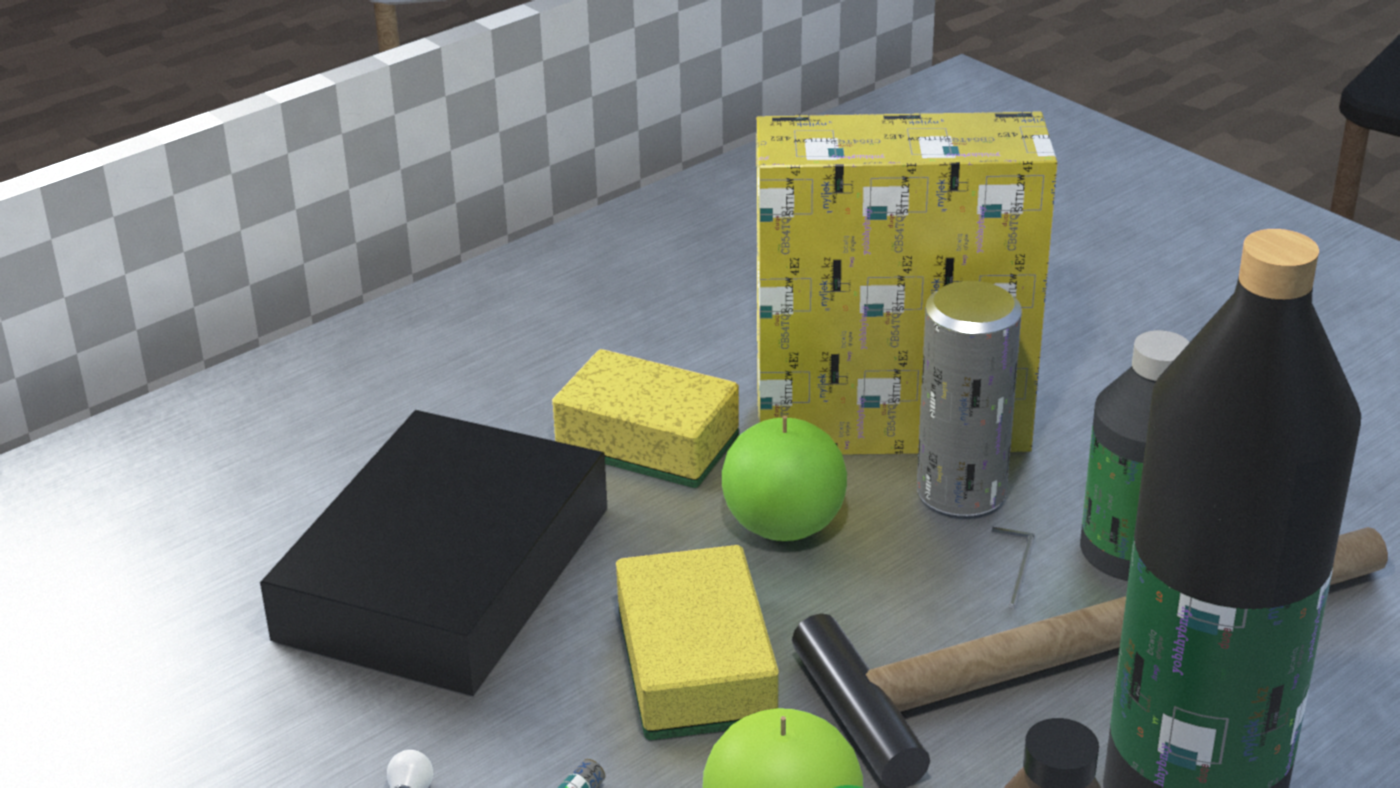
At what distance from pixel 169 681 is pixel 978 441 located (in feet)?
1.524

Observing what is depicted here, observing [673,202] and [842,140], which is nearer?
[842,140]

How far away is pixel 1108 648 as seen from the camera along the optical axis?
1098 millimetres

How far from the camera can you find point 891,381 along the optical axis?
1.231 m

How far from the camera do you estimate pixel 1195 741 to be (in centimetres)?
94.5

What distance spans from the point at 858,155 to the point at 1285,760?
1.329ft

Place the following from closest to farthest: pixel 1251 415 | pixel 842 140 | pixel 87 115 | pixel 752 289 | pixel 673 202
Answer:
pixel 1251 415, pixel 842 140, pixel 752 289, pixel 673 202, pixel 87 115

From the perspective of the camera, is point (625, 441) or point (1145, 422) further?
point (625, 441)

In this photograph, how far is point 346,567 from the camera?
111.2 centimetres

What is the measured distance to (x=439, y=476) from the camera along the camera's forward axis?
1.178m

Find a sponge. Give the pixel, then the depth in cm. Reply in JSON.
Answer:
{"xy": [649, 416], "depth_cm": 123.0}

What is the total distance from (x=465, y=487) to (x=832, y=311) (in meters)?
0.235

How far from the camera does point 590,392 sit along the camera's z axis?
1252 millimetres

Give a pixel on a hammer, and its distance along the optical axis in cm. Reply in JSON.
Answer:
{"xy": [978, 665], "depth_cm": 107.0}

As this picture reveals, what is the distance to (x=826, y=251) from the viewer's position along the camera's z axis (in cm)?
118.0

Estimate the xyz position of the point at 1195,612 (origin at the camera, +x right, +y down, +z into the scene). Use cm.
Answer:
(21.8, 9.6, 90.7)

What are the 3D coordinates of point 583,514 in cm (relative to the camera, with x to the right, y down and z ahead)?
(-6.7, 6.9, 118.5)

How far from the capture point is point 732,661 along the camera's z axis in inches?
41.46

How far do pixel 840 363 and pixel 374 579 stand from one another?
307 mm
